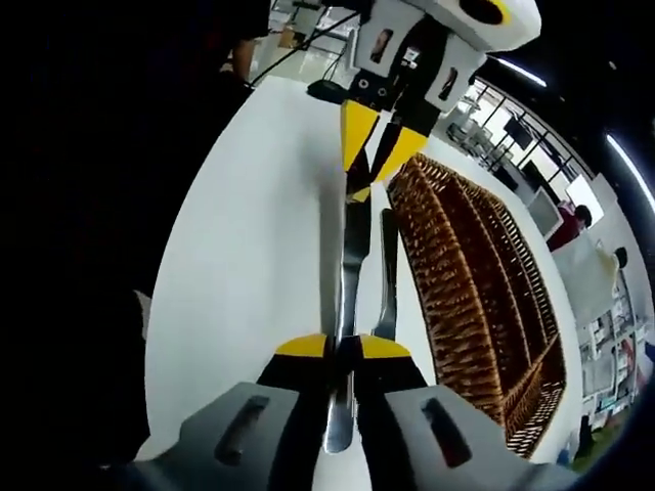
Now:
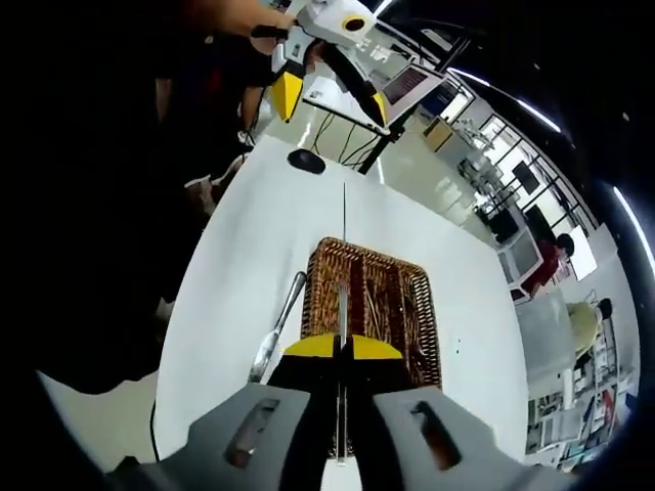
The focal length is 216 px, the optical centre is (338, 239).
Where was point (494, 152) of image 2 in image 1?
[481, 114]
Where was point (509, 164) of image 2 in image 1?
[497, 123]
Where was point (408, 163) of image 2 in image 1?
hidden
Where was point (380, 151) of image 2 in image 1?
hidden
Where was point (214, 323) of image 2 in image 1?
[252, 338]
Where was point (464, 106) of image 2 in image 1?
hidden
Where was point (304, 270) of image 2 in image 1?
[386, 207]
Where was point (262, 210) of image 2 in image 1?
[295, 133]
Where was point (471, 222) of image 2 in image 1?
hidden
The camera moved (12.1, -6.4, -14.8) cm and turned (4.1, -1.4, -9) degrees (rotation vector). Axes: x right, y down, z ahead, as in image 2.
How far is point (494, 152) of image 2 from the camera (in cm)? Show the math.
Match in image 1: (481, 114)
Lens distortion: too large to triangulate
Depth ≈ 445.1 cm
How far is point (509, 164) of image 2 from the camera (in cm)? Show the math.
Match in image 1: (497, 123)
Lens distortion: too large to triangulate
Depth ≈ 414.5 cm
